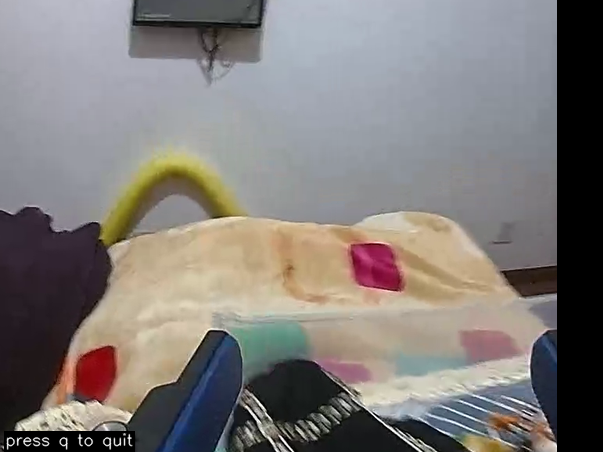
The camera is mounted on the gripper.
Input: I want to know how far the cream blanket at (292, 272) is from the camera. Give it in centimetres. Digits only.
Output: 74.9
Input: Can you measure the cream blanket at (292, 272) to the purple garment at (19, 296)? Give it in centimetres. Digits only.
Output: 42.7
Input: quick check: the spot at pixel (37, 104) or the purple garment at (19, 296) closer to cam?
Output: purple garment at (19, 296)
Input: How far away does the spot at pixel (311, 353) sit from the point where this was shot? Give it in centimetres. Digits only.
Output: 29.2
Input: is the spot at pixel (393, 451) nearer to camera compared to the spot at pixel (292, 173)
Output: yes
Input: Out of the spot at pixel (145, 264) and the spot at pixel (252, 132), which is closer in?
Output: spot at pixel (145, 264)
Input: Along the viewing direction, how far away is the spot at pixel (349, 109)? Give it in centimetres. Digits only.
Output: 154.0
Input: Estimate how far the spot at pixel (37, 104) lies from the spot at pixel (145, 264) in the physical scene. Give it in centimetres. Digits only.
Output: 94.0
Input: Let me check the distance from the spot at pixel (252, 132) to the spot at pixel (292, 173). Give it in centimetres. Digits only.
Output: 19.5
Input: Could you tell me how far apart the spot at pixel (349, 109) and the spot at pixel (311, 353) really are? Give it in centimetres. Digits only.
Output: 134.6
